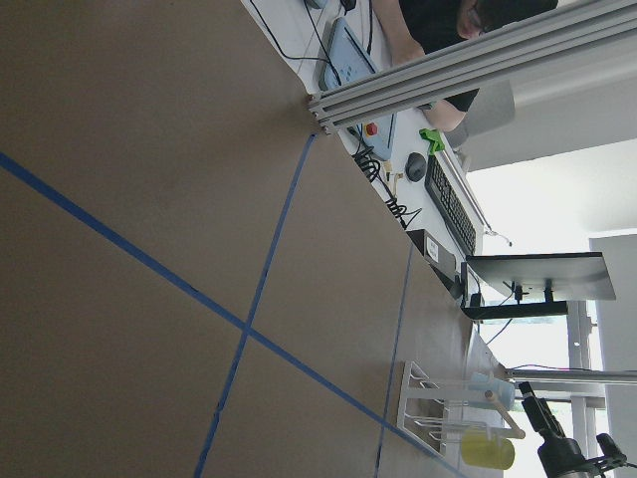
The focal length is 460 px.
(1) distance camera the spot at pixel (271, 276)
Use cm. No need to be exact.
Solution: 63 centimetres.
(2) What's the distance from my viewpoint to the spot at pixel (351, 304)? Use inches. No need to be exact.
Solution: 31 inches.
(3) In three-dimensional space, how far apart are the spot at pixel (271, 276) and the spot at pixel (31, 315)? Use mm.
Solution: 303 millimetres.
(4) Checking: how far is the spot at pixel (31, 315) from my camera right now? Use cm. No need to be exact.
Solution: 38 centimetres.
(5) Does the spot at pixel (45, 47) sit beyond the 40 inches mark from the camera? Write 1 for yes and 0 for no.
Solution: 0
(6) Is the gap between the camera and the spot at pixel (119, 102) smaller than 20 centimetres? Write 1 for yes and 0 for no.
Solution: 0
